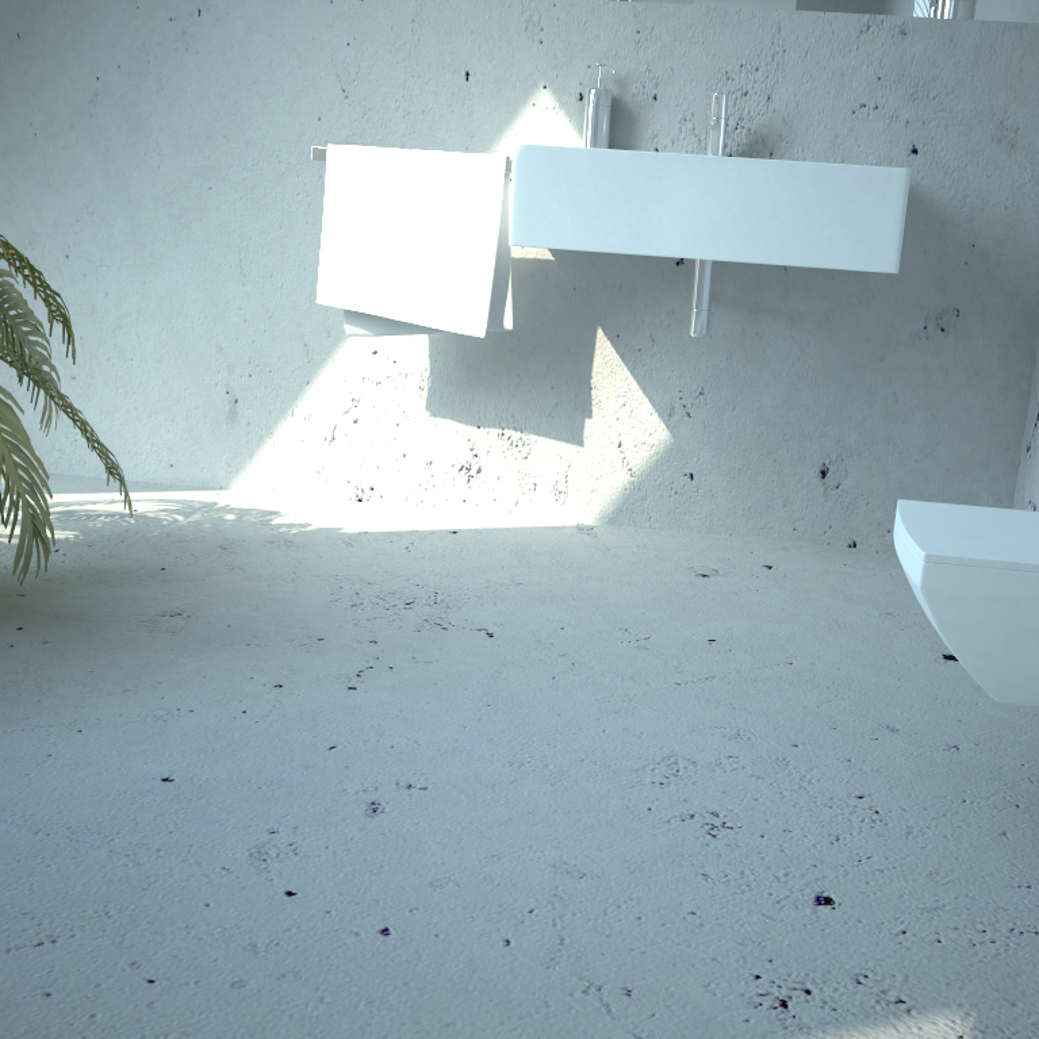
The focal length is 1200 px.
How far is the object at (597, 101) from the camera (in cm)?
273.1
